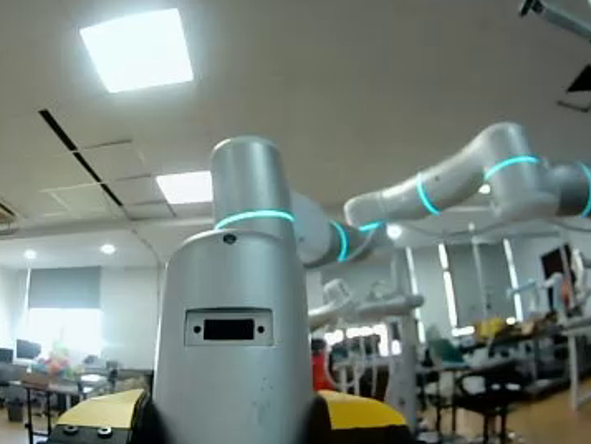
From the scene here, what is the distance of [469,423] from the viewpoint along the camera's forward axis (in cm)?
233.4

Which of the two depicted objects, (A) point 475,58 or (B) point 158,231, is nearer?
(A) point 475,58

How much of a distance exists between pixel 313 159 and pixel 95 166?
2.037 meters

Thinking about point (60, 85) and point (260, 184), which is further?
point (60, 85)

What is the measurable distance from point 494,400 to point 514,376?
0.214 metres

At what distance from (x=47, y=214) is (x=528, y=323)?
19.036 ft

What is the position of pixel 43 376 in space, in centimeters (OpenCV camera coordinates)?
(-152.6, 95.9, 160.0)

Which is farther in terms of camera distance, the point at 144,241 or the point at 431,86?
the point at 144,241

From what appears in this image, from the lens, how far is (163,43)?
1740mm

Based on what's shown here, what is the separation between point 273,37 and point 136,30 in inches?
31.82

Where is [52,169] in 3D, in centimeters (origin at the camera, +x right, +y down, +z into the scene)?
(-223.6, -53.2, 267.8)

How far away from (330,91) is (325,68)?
0.235 m

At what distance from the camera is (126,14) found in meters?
1.530

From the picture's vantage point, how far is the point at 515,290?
4.326 metres

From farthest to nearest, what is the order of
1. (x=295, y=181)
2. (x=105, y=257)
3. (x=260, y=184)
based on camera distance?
(x=105, y=257), (x=295, y=181), (x=260, y=184)

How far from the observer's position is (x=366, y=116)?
8.986ft

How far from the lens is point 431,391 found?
3.067 metres

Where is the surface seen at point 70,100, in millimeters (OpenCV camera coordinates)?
(-1541, -900, 1996)

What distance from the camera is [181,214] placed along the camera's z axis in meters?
3.970

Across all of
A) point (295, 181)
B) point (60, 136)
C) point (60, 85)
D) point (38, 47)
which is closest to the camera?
point (38, 47)

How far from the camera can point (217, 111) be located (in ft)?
8.149

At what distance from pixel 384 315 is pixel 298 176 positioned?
185.3cm

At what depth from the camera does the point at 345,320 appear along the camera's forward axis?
172.9 centimetres
